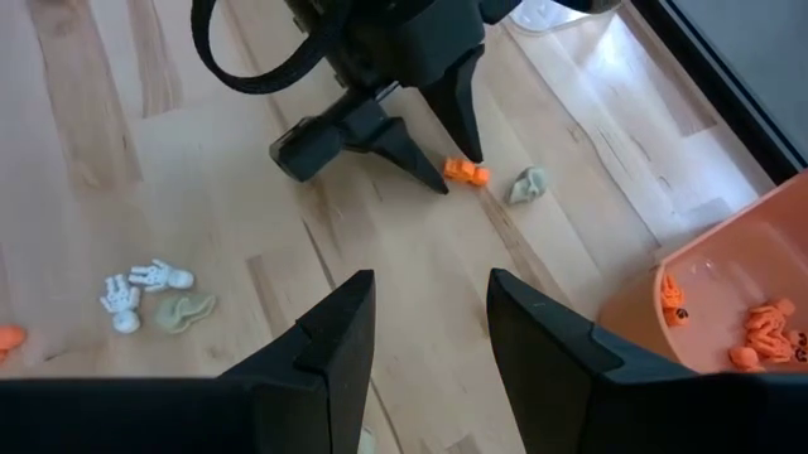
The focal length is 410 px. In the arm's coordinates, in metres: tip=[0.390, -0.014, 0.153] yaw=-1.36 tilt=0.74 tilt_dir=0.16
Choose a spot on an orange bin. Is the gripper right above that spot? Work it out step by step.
Orange bin: at (739, 269)
Where the gripper would land: (405, 347)
Gap right in the picture ≈ 0.245 m
Gap up in the picture ≈ 0.058 m
Picture right, in the arm's axes = (cos(yaw), sin(yaw)) = (cos(-1.36), sin(-1.36)) = (0.209, -0.978)
Picture up, in the arm's axes = (-sin(yaw), cos(yaw)) = (0.978, 0.209)
Move = gap right × picture right + gap up × picture up = 0.245 × (0.209, -0.978) + 0.058 × (0.978, 0.209) = (0.108, -0.227) m
Goal = tip + move = (0.390, -0.014) + (0.108, -0.227) = (0.498, -0.241) m
Length of the move = √(0.108² + (-0.227)²) = 0.251 m
Lined up (within 0.02 m)? 0.251 ≥ 0.02, so no
